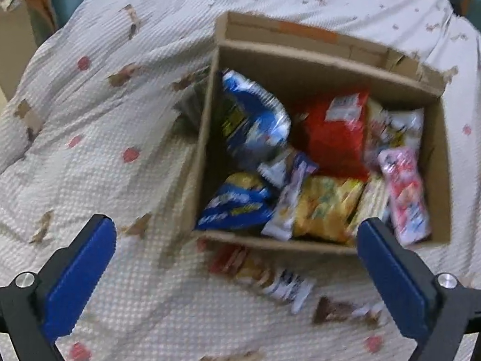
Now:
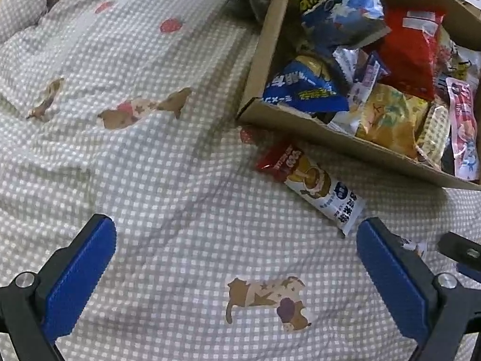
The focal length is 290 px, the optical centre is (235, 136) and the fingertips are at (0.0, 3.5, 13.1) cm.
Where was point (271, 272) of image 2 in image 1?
[233, 348]
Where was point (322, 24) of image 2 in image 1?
[241, 149]
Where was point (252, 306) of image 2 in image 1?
out of view
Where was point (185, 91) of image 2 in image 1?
[146, 216]
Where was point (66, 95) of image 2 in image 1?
[57, 225]
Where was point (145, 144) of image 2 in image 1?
[121, 263]
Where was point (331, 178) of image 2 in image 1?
[277, 268]
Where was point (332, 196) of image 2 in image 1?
[278, 283]
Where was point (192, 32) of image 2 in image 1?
[148, 159]
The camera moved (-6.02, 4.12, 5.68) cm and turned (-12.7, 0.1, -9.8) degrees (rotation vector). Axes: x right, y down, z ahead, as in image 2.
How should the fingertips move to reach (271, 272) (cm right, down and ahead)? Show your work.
Match in image 1: (233, 348)
Lens distortion: too large to triangulate
Estimated depth ≈ 20.4 cm
Right of the camera ≈ 2.8 cm
Down from the camera ≈ 10.5 cm
Offset = (right, down, depth) - fingertips = (2.8, 10.5, 20.4) - (0.0, 3.5, 13.1) = (2.8, 7.0, 7.3) cm
Would closing now pinch that exact spot? no
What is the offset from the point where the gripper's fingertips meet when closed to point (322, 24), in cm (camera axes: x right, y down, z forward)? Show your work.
Match in image 1: (241, 149)
Lens distortion: too large to triangulate
Estimated depth ≈ 21.2 cm
Right of the camera ≈ 7.0 cm
Down from the camera ≈ -8.9 cm
Offset = (right, down, depth) - fingertips = (7.0, -8.9, 21.2) - (0.0, 3.5, 13.1) = (7.0, -12.4, 8.1) cm
Would closing now pinch that exact spot? no
